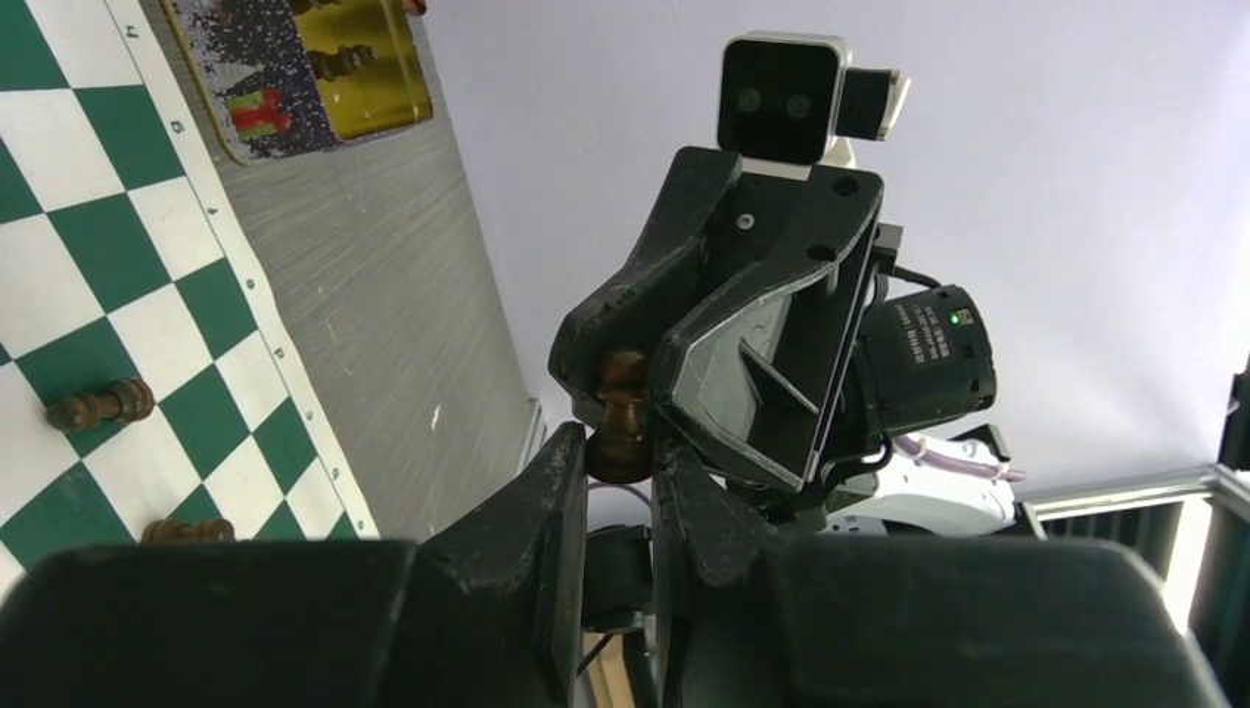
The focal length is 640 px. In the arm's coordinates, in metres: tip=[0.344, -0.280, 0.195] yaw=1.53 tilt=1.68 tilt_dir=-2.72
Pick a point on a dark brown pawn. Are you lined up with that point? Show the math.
Dark brown pawn: pixel (123, 404)
Spot straight below the gripper: (614, 433)
Offset right in the image ≈ -0.016 m
Offset up in the image ≈ 0.059 m
Image right, in the arm's axes = (cos(yaw), sin(yaw)) = (cos(1.53), sin(1.53)) = (0.041, 0.999)
Image up, in the arm's axes = (-sin(yaw), cos(yaw)) = (-0.999, 0.041)
Move = offset right × image right + offset up × image up = -0.016 × (0.041, 0.999) + 0.059 × (-0.999, 0.041) = (-0.060, -0.014) m
Goal = tip + move = (0.344, -0.280) + (-0.060, -0.014) = (0.284, -0.294) m
Length of the move = √((-0.060)² + (-0.014)²) = 0.062 m
Lined up (within 0.02 m)? 0.062 ≥ 0.02, so no
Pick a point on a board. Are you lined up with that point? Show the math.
Board: pixel (136, 298)
Spot straight below the gripper: (614, 433)
Offset right in the image ≈ -0.045 m
Offset up in the image ≈ 0.098 m
Image right, in the arm's axes = (cos(yaw), sin(yaw)) = (cos(1.53), sin(1.53)) = (0.041, 0.999)
Image up, in the arm's axes = (-sin(yaw), cos(yaw)) = (-0.999, 0.041)
Move = offset right × image right + offset up × image up = -0.045 × (0.041, 0.999) + 0.098 × (-0.999, 0.041) = (-0.100, -0.041) m
Goal = tip + move = (0.344, -0.280) + (-0.100, -0.041) = (0.244, -0.321) m
Length of the move = √((-0.100)² + (-0.041)²) = 0.108 m
Lined up (within 0.02 m)? 0.108 ≥ 0.02, so no
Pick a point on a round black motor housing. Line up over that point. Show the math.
Round black motor housing: pixel (922, 379)
Spot straight below the gripper: (614, 433)
Offset right in the image ≈ 0.063 m
Offset up in the image ≈ 0.105 m
Image right, in the arm's axes = (cos(yaw), sin(yaw)) = (cos(1.53), sin(1.53)) = (0.041, 0.999)
Image up, in the arm's axes = (-sin(yaw), cos(yaw)) = (-0.999, 0.041)
Move = offset right × image right + offset up × image up = 0.063 × (0.041, 0.999) + 0.105 × (-0.999, 0.041) = (-0.102, 0.067) m
Goal = tip + move = (0.344, -0.280) + (-0.102, 0.067) = (0.242, -0.213) m
Length of the move = √((-0.102)² + 0.067²) = 0.122 m
Lined up before the move (within 0.02 m)? 0.122 ≥ 0.02, so no
